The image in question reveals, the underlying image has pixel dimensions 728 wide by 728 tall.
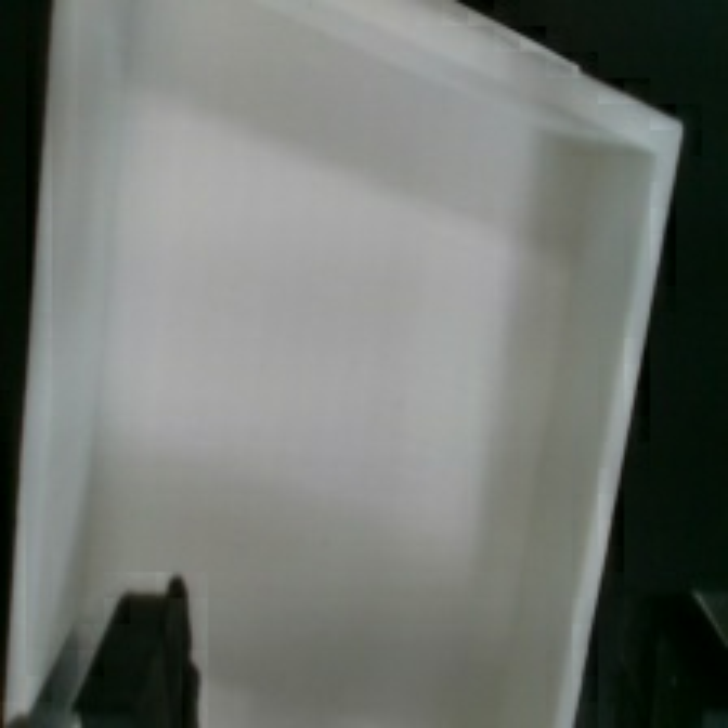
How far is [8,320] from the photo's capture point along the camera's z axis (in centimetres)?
17.0

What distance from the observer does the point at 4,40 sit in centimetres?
16.2

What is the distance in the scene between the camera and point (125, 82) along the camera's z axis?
167mm
